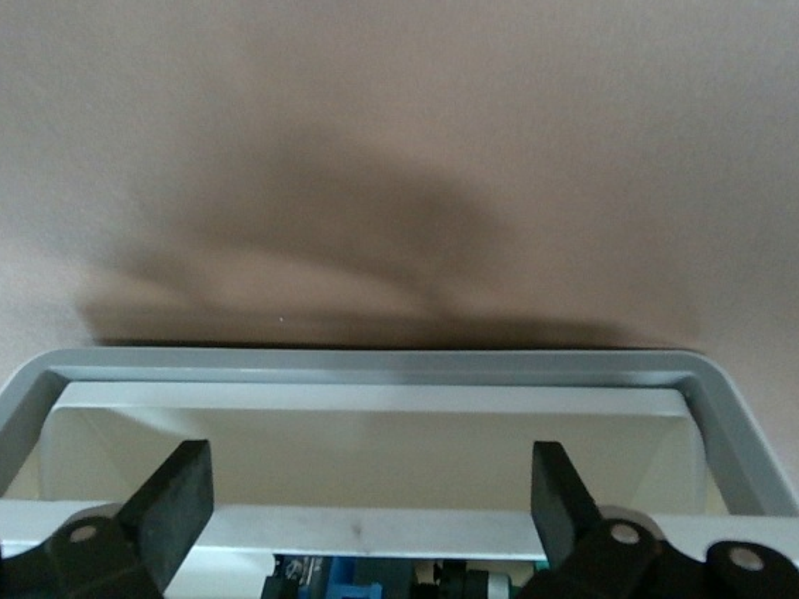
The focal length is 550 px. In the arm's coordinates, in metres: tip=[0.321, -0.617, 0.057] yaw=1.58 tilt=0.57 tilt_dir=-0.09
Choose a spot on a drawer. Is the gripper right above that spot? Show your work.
Drawer: pixel (376, 368)
Going straight down, the gripper lands at: (391, 313)
Offset right in the picture ≈ -0.005 m
Offset up in the picture ≈ -0.018 m
Picture right, in the arm's axes = (cos(yaw), sin(yaw)) = (cos(1.58), sin(1.58)) = (-0.009, 1.000)
Picture up, in the arm's axes = (-sin(yaw), cos(yaw)) = (-1.000, -0.009)
Move = offset right · picture right + offset up · picture up = -0.005 · (-0.009, 1.000) + (-0.018) · (-1.000, -0.009) = (0.018, -0.005) m
Goal = tip + move = (0.321, -0.617) + (0.018, -0.005) = (0.339, -0.622) m
Distance to move = √(0.018² + (-0.005)²) = 0.019 m
Lined up (within 0.02 m)? 0.019 < 0.02, so yes
